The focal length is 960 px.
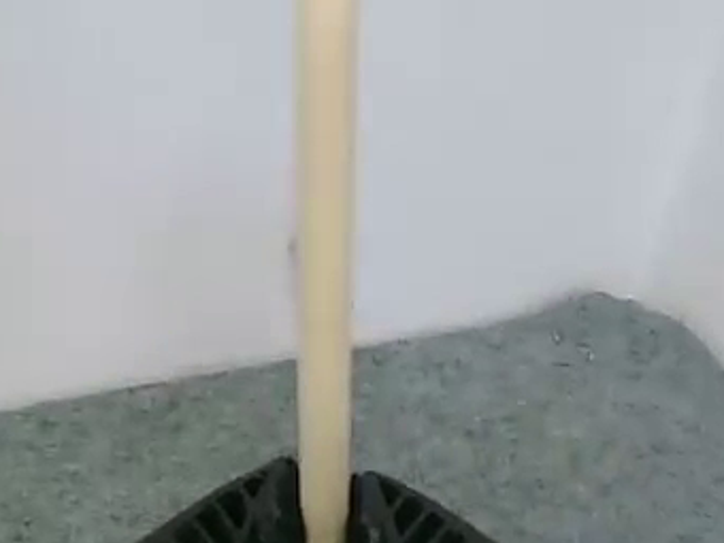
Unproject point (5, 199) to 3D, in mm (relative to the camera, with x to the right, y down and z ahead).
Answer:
(-154, -31, 419)

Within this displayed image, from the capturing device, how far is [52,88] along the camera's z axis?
39.6cm

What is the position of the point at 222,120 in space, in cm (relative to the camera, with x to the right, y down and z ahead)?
(-6.2, -6.8, 43.3)

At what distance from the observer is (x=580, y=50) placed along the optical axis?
0.480 meters

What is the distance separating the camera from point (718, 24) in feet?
1.655

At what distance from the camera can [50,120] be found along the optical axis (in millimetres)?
404

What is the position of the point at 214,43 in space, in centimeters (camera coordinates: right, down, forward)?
(-6.2, -9.6, 40.8)

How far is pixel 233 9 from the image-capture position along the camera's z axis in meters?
0.402

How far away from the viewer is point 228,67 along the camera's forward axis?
0.418m

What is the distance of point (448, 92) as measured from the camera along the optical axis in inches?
18.46

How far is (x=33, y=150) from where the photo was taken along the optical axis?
1.343ft

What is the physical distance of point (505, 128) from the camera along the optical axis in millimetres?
496
